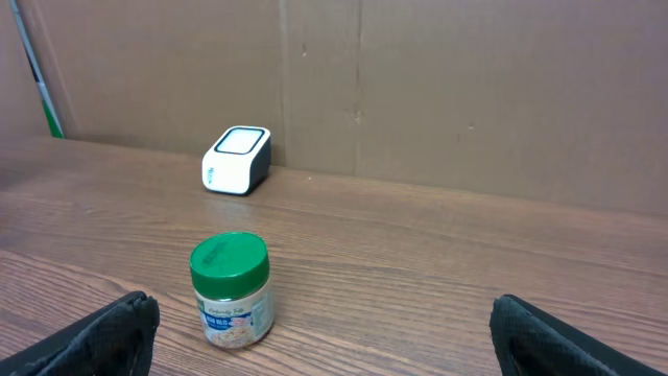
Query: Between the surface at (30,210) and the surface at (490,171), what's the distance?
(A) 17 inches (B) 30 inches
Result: B
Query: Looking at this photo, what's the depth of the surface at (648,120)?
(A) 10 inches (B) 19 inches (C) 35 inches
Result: B
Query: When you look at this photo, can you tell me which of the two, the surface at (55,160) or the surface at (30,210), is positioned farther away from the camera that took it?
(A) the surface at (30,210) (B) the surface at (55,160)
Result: B
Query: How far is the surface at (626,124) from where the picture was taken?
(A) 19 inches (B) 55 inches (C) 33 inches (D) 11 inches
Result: A
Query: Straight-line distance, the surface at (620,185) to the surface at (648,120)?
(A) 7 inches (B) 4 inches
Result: B
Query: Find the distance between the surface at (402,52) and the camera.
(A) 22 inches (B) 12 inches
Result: A
